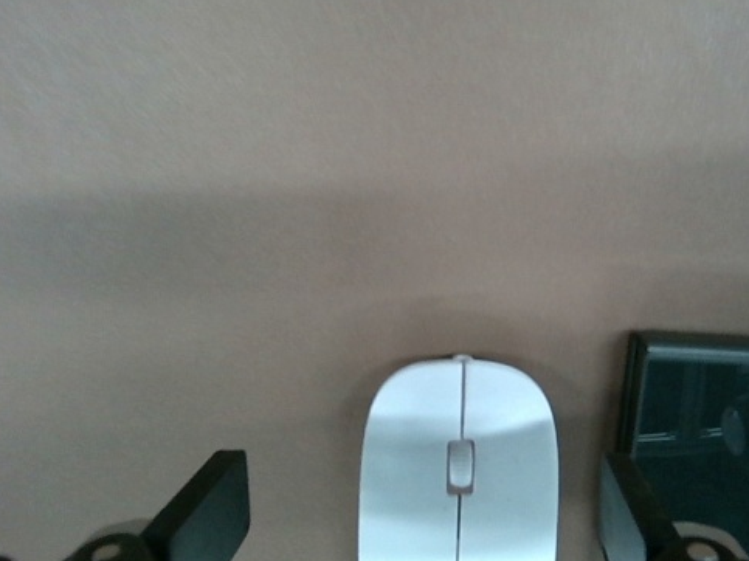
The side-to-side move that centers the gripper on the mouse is 1.0 cm right.
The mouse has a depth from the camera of 16.5 cm.
